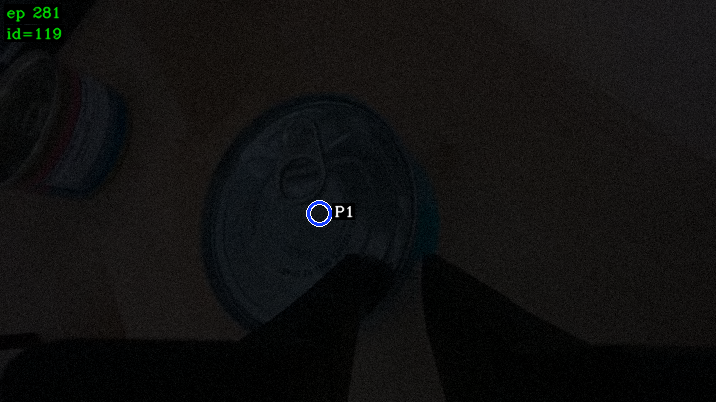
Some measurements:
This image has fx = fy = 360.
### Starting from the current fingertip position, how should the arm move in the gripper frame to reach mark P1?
Relative to the gripper's fingertips, mark P1 is positioned 2.4 centimetres to the left, 1.3 centimetres up and 1.2 centimetres forward.

